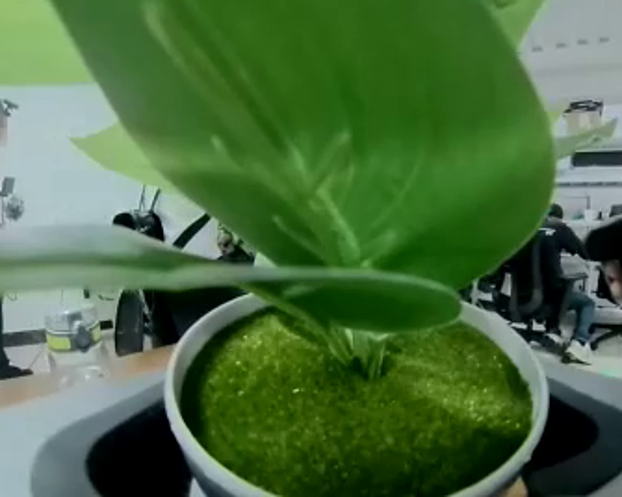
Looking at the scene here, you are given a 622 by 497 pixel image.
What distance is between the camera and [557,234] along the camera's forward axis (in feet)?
4.914

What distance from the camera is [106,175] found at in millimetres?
2182

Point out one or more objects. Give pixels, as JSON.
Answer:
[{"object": "potted flower", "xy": [355, 421]}]

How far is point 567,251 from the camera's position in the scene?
1530mm

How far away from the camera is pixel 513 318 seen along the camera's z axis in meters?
1.581

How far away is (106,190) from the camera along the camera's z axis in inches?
86.46

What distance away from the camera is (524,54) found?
2.097 meters

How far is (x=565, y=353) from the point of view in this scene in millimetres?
1401

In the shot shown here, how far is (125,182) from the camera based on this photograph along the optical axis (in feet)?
7.524
